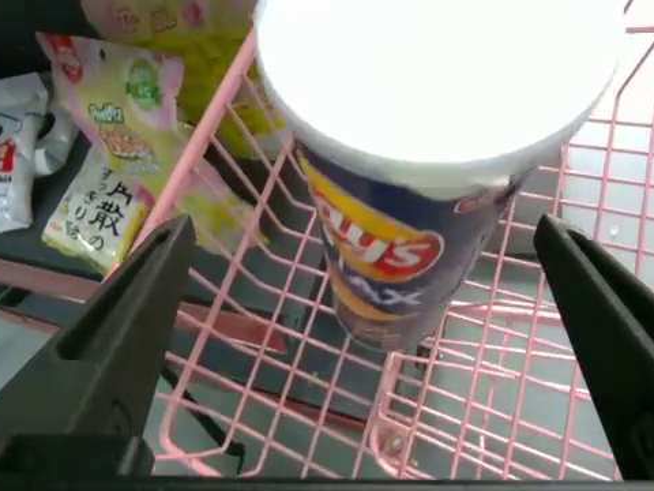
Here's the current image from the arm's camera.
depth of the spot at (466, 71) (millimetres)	78
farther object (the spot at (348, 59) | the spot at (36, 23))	spot at (36, 23)
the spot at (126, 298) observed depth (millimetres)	88
